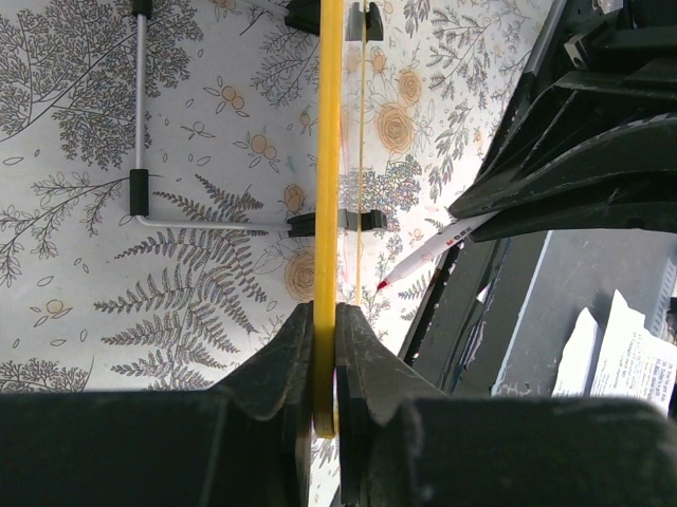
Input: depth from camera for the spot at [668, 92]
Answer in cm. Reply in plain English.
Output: The estimated depth of the spot at [668, 92] from the camera is 15.4 cm.
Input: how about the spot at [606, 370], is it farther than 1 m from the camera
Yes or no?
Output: No.
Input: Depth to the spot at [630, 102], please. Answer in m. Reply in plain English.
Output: In camera coordinates, the spot at [630, 102] has a depth of 0.171 m.
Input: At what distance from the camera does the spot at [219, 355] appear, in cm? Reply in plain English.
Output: The spot at [219, 355] is at a depth of 29.2 cm.
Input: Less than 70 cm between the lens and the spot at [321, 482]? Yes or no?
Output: Yes.
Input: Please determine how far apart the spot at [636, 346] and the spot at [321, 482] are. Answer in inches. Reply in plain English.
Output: Going straight from the spot at [636, 346] to the spot at [321, 482] covers 21.0 in.
